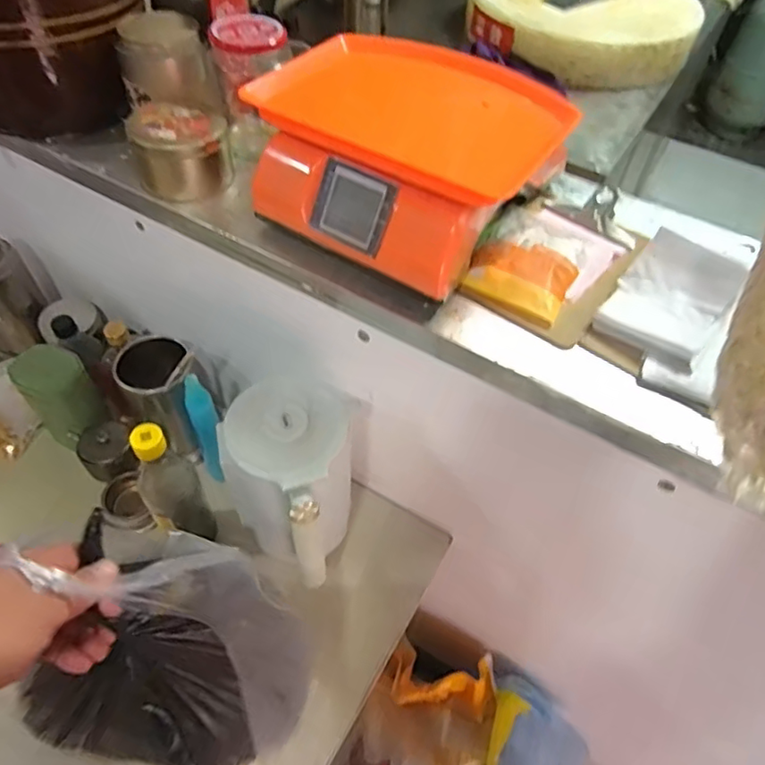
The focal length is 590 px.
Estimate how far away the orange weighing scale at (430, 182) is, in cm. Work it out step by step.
Opposite edges: (243, 84), (498, 209)
Real size ≈ 28.1 cm
Apparent size = √((498 - 243)² + (209 - 84)²) = 284 px
Depth = focal length × real size / apparent size = 590 × 28.1 / 284 = 58.4 cm
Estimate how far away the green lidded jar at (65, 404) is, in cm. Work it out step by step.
Opposite edges: (11, 360), (76, 449)
Real size ≈ 14.5 cm
Apparent size = √((76 - 11)² + (449 - 360)²) = 110 px
Depth = focal length × real size / apparent size = 590 × 14.5 / 110 = 77.8 cm
